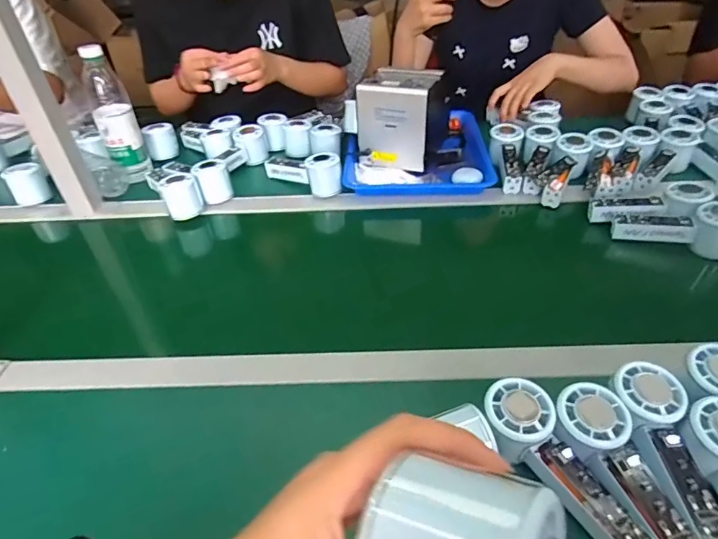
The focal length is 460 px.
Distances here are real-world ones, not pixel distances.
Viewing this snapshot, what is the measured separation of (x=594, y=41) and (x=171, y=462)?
3.703 feet

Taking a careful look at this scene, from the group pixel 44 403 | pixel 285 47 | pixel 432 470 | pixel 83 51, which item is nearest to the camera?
pixel 432 470

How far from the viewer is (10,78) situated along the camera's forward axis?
612 mm

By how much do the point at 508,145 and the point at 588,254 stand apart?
0.225 metres

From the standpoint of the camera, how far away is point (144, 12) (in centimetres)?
98.2

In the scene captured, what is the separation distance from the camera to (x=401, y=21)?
2.973ft

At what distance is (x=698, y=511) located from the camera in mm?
350

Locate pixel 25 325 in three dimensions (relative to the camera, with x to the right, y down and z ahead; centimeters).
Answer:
(-63.2, 10.6, 87.6)

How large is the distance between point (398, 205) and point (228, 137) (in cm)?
33.9

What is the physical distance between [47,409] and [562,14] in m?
1.170

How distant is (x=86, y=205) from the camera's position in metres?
0.742

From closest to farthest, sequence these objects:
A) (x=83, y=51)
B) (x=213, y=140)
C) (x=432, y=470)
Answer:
(x=432, y=470) → (x=83, y=51) → (x=213, y=140)

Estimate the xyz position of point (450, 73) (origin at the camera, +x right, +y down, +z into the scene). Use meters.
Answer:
(0.226, -0.481, 1.135)

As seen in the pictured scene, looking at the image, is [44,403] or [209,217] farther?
[209,217]

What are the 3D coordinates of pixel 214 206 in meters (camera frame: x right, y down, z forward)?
(-0.239, -0.104, 0.764)

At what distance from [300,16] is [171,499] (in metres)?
0.960

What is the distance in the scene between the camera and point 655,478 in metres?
0.373

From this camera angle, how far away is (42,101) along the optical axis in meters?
0.644

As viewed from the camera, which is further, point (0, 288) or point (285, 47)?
point (285, 47)

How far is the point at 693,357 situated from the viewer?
0.424m

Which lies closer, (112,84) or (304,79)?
(112,84)

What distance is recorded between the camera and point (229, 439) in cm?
51.4

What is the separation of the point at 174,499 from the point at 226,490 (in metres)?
0.053
